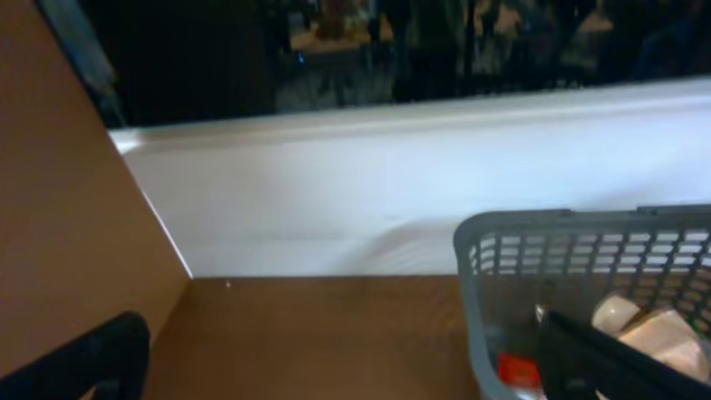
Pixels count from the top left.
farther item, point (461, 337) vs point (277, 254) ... Point (277, 254)
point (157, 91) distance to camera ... 33.0 in
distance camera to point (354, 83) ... 31.2 in
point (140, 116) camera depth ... 33.2 in
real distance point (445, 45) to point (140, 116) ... 27.5 in
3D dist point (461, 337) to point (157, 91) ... 33.4 in
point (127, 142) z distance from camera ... 28.3 in
